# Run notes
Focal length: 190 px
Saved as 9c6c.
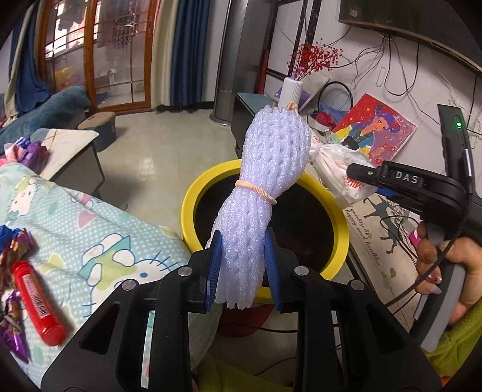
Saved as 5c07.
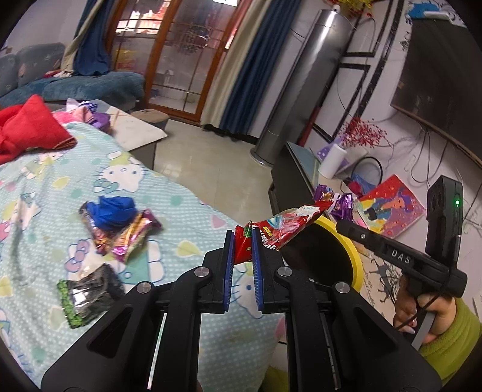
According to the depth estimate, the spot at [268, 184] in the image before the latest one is 4.7 inches from the camera.
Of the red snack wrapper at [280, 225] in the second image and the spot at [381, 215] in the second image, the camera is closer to the red snack wrapper at [280, 225] in the second image.
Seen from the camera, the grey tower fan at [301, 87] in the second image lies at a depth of 54.6 inches.
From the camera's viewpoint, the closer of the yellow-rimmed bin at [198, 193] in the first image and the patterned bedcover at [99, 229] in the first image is the patterned bedcover.
